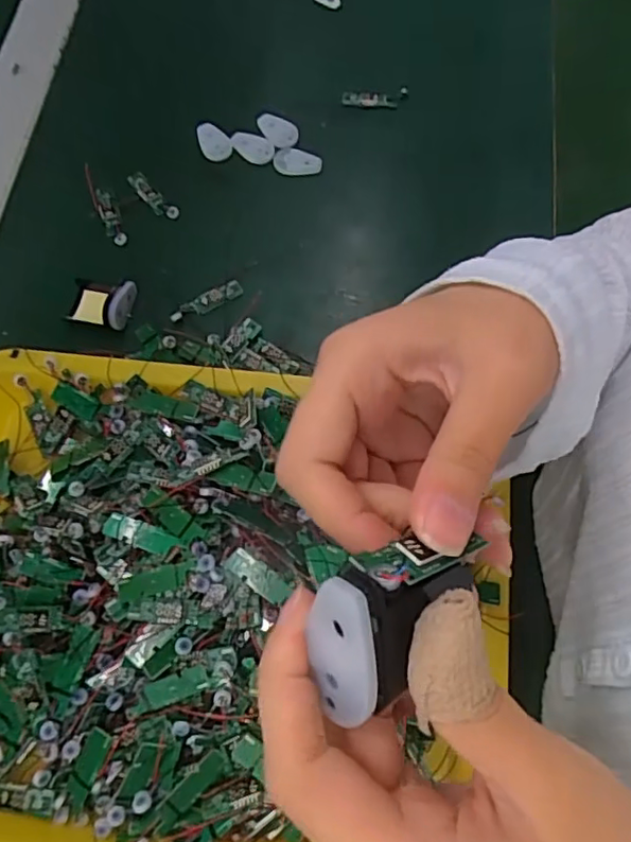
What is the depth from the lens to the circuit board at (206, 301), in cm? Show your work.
Edge pixels: (170, 320), (241, 285)
Physical size across the line of sight ≈ 5.4 cm
Size in pixels = √((241 − 170)² + (320 − 285)²) = 79 px
Focal length ≈ 620 px
Distance = focal length × physical size ÷ size in pixels = 620 × 5.4 ÷ 79 = 42.4 cm
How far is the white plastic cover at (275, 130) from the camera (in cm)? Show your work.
Edge pixels: (261, 114), (294, 145)
Physical size across the line of sight ≈ 3.5 cm
Size in pixels = √((294 − 261)² + (145 − 114)²) = 45 px
Distance = focal length × physical size ÷ size in pixels = 620 × 3.5 ÷ 45 = 48.2 cm
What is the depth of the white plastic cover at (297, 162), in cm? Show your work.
Edge pixels: (272, 162), (322, 162)
Physical size across the line of sight ≈ 3.8 cm
Size in pixels = 322 − 272 = 50 px
Distance = focal length × physical size ÷ size in pixels = 620 × 3.8 ÷ 50 = 47.1 cm
